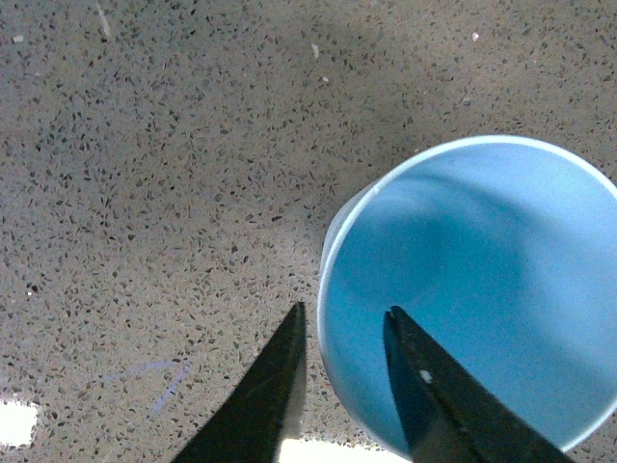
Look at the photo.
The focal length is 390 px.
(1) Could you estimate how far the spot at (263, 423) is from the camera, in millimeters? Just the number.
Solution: 61
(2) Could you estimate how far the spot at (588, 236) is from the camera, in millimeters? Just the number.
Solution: 97
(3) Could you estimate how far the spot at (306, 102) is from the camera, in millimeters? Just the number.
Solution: 164
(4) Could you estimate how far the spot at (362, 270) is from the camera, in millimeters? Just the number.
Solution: 162
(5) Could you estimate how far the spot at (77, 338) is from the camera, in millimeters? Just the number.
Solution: 154
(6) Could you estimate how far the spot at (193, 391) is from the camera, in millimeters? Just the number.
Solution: 161
